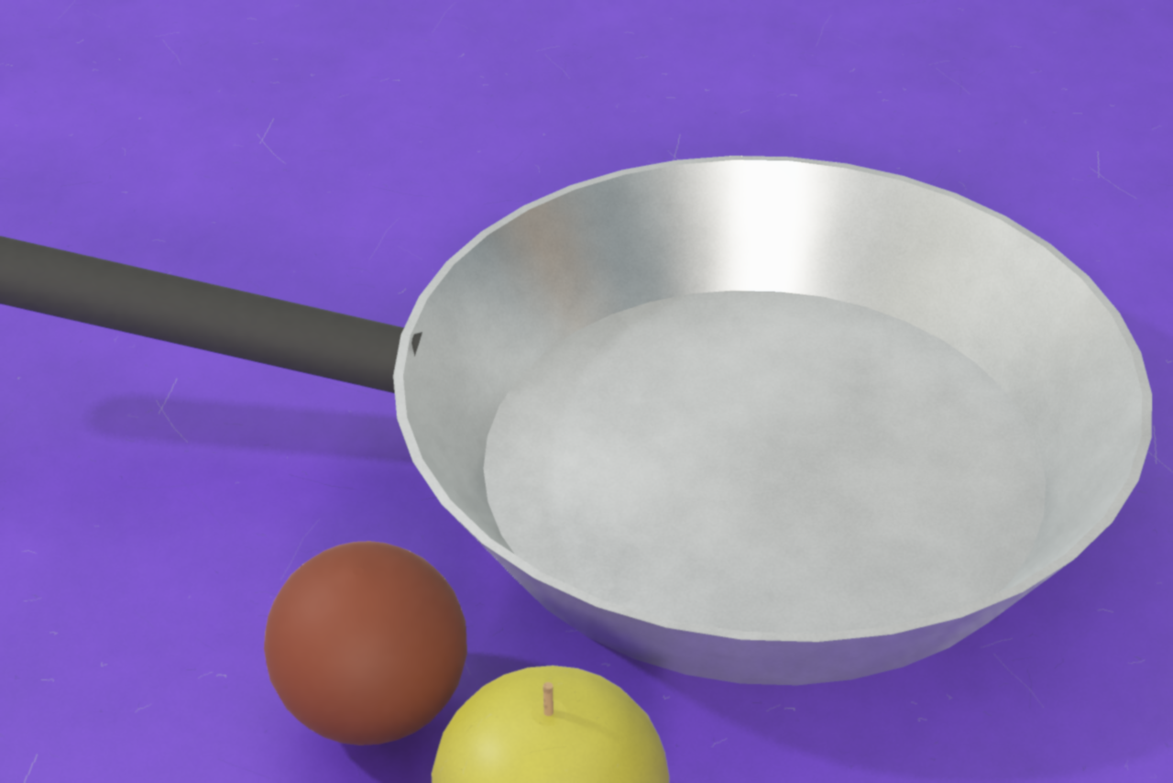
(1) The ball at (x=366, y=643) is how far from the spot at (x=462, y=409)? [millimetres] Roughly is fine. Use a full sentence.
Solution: A straight line from the spot at (x=462, y=409) to the ball at (x=366, y=643) would be 140 millimeters long.
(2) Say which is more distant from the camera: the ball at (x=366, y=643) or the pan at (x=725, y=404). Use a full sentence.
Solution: Of the pair the ball at (x=366, y=643) and the pan at (x=725, y=404), the one farther out is the pan.
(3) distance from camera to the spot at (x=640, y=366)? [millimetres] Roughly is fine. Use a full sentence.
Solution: Seen from the camera, the spot at (x=640, y=366) lies at a depth of 704 millimeters.
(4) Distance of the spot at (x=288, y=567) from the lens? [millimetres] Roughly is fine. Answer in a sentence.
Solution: The camera's distance to the spot at (x=288, y=567) comes out to 635 millimeters.
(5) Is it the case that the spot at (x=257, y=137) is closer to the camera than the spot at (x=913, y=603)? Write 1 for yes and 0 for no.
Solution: 0
